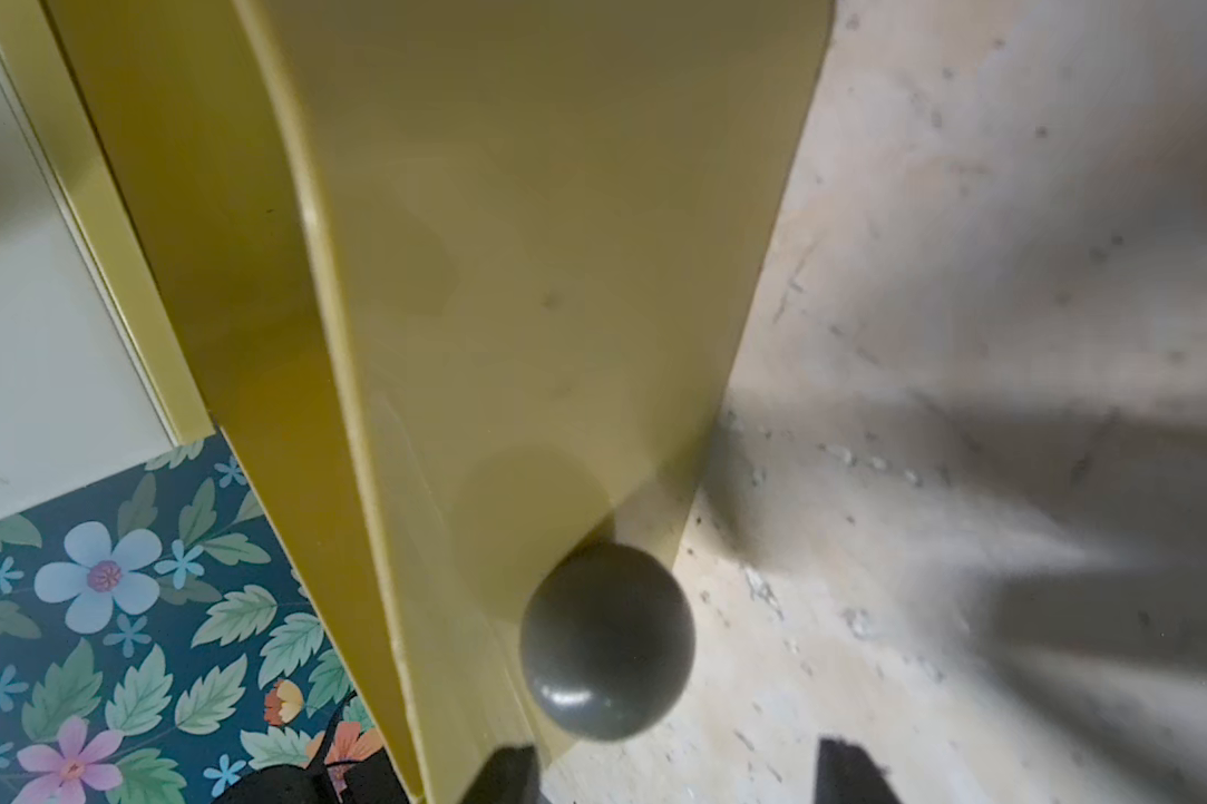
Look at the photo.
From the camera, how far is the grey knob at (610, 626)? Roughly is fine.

About 4 inches.

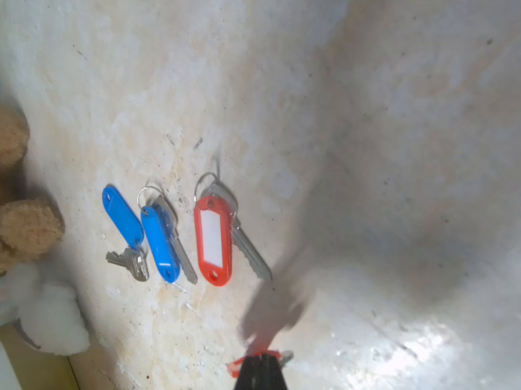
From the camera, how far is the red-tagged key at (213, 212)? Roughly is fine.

About 5 inches.

